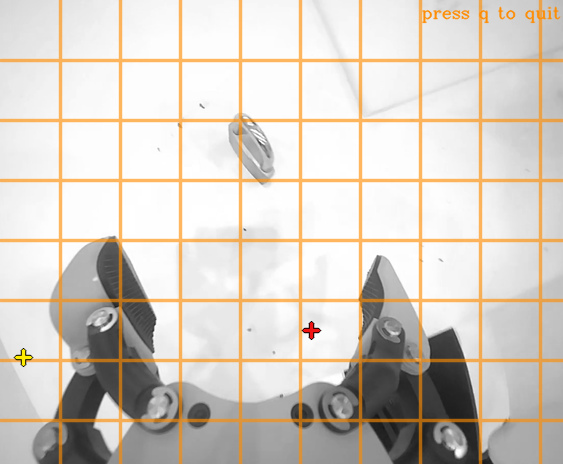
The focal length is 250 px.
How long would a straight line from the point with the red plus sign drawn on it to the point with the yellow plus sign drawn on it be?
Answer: about 26.2 cm
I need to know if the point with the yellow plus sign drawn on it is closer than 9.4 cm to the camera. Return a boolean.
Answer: false
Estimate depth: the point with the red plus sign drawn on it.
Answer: about 22.3 cm
